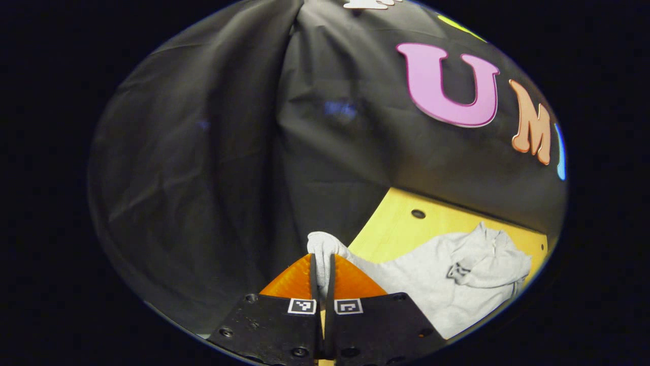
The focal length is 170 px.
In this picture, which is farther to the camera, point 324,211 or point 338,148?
point 324,211

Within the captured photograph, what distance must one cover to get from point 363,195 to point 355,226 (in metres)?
0.188

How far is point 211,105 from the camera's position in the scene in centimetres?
24.6

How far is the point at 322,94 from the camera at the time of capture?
471mm

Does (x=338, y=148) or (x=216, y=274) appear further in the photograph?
(x=338, y=148)

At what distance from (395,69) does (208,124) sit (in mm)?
546

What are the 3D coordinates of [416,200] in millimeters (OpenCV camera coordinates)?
(364, 70, 568)

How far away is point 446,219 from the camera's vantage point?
1.468 feet

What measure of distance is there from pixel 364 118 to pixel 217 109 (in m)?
0.436

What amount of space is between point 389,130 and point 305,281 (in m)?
0.526

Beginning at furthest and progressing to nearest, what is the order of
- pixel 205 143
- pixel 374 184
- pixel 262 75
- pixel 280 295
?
pixel 374 184
pixel 262 75
pixel 205 143
pixel 280 295

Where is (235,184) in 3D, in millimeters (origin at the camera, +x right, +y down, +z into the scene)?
(-245, -2, 399)

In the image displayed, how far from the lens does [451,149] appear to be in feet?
1.291

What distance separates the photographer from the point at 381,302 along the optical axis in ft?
0.186

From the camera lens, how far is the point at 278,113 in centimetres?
50.7

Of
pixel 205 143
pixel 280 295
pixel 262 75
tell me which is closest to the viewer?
pixel 280 295

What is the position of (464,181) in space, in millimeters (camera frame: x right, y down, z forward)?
(492, -15, 416)

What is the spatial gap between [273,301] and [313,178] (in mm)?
581

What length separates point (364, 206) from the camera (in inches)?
26.44

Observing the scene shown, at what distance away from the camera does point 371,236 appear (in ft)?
1.367

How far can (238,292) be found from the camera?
43.8 centimetres

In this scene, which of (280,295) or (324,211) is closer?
(280,295)

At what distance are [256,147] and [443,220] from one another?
67.4 cm
